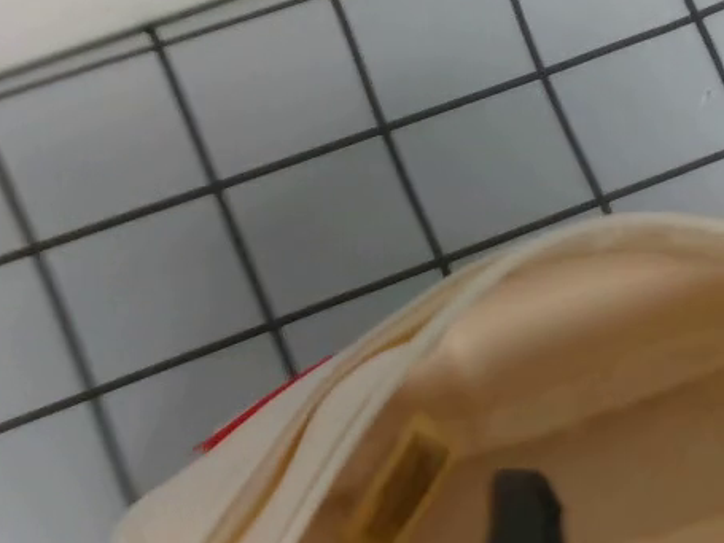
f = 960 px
The range from the camera to the spot at (121, 64) is 0.322 meters.
The camera is separated from the spot at (19, 511) by 0.279 meters.
The distance from the spot at (263, 236) to the spot at (40, 397) is 0.082 meters.
